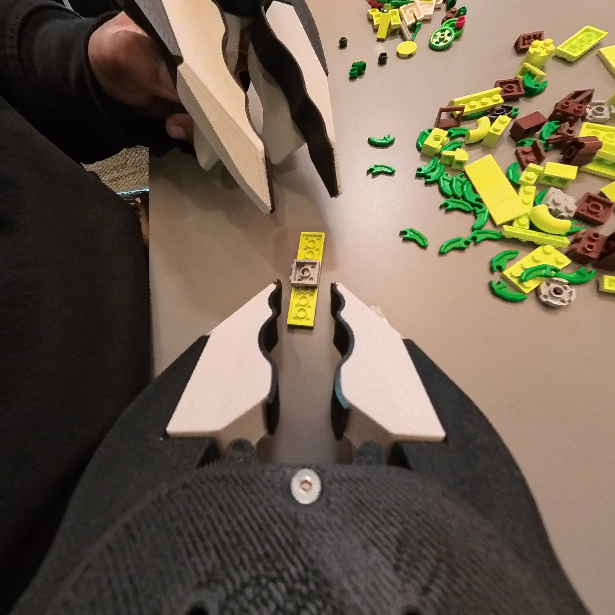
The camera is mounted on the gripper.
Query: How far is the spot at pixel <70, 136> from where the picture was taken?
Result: 221 millimeters
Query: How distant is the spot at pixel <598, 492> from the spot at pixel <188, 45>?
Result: 259 millimeters
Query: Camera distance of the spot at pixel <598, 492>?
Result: 114 millimeters
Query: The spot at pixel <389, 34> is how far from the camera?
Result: 232 millimeters
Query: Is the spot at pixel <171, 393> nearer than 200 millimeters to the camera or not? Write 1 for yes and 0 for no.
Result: 1
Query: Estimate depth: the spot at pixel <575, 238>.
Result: 147 millimeters
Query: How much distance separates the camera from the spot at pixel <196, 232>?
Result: 194 millimeters
